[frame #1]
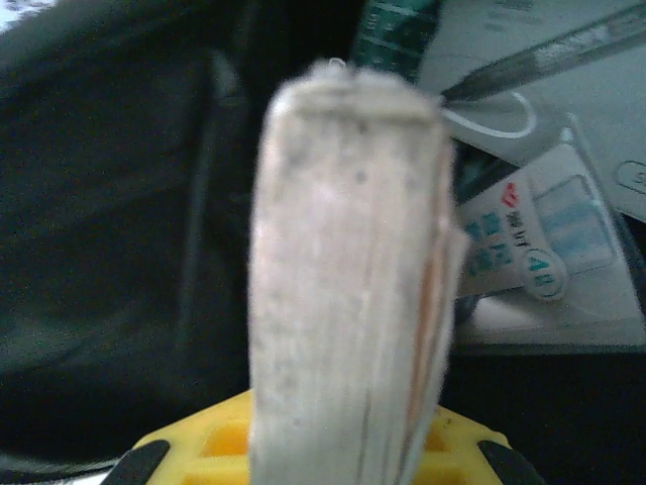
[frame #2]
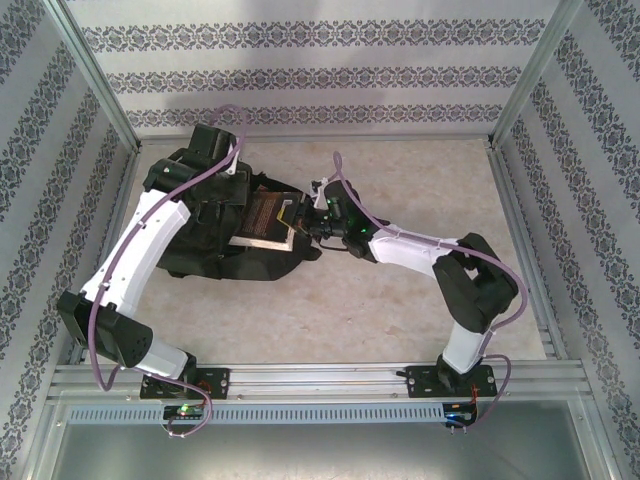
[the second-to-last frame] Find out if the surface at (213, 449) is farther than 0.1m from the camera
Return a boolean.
False
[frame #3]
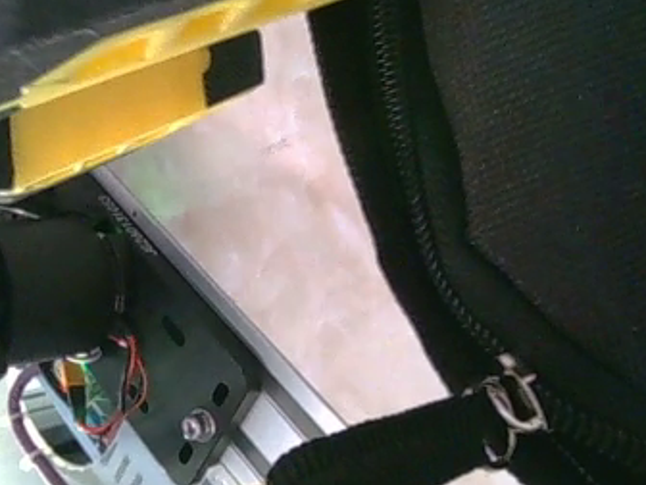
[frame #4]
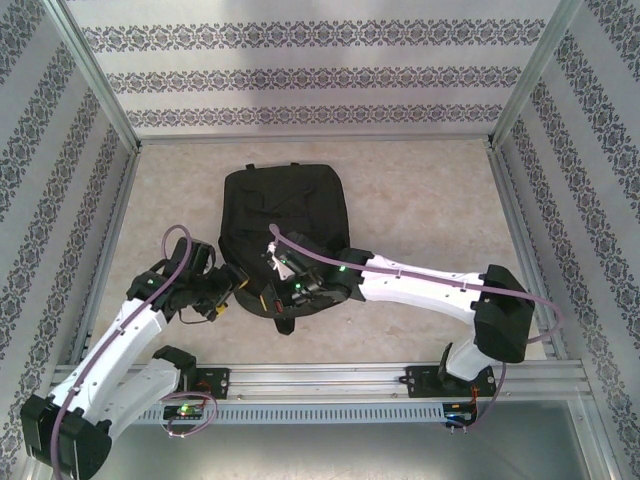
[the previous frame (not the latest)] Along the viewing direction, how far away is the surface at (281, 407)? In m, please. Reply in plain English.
The surface at (281, 407) is at a depth of 0.292m.
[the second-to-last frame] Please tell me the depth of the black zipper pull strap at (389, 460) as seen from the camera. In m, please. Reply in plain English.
The black zipper pull strap at (389, 460) has a depth from the camera of 0.088m.
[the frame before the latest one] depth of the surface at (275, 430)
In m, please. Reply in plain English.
The depth of the surface at (275, 430) is 0.295m.
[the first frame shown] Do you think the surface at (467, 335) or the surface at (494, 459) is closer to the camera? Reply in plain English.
For the surface at (467, 335) versus the surface at (494, 459), closer to the camera is the surface at (494, 459).
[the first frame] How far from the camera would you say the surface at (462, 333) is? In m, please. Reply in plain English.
The estimated depth of the surface at (462, 333) from the camera is 0.204m.
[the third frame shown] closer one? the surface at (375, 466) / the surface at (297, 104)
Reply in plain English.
Between the surface at (375, 466) and the surface at (297, 104), the one closer to the camera is the surface at (375, 466).
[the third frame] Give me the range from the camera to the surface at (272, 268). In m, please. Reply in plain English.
The distance between the lens and the surface at (272, 268) is 0.290m.
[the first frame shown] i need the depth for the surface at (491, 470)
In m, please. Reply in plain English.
Along the camera's viewing axis, the surface at (491, 470) is 0.055m out.
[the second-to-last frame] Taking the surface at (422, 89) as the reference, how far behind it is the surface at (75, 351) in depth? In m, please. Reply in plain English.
Along the optical axis, the surface at (75, 351) is offset behind the surface at (422, 89) by 0.177m.
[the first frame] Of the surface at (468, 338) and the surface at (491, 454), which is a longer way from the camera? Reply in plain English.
Between the surface at (468, 338) and the surface at (491, 454), the one lying at greater depth is the surface at (468, 338).
